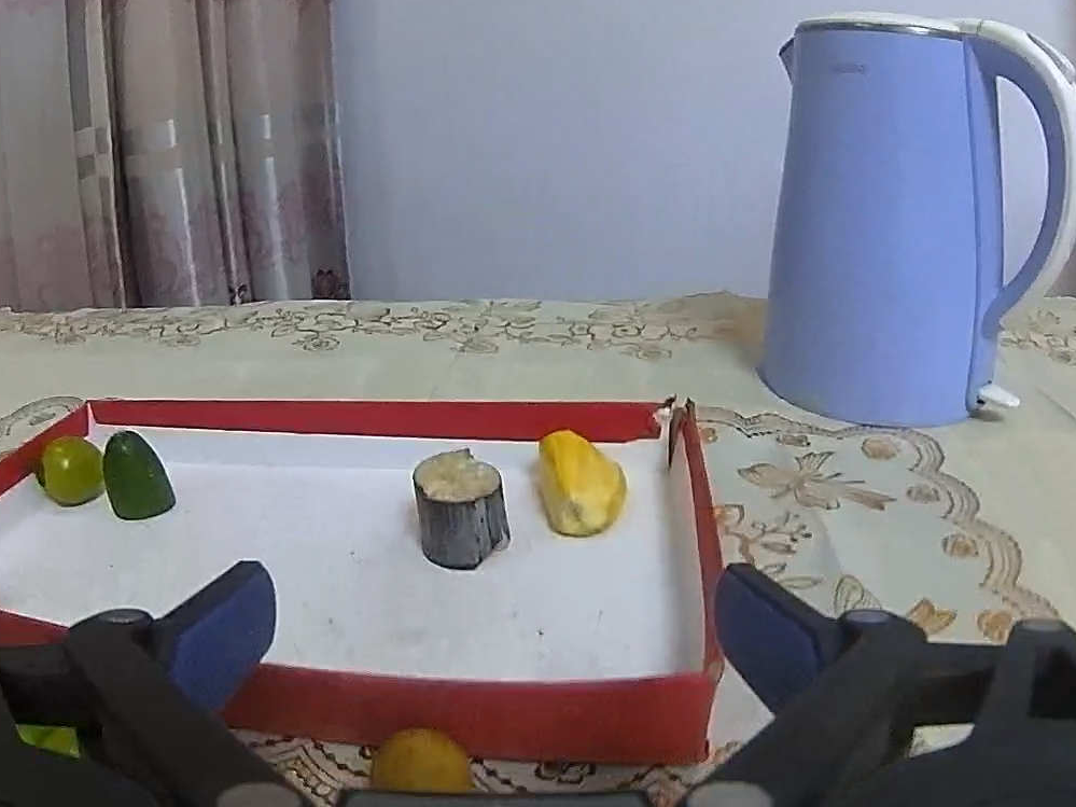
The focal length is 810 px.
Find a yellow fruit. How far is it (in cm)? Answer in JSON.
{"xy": [581, 479], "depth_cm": 32.9}
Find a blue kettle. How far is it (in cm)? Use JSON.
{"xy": [892, 295], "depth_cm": 41.1}
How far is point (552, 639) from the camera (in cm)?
26.8
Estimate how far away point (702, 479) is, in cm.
30.6
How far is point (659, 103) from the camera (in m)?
1.160
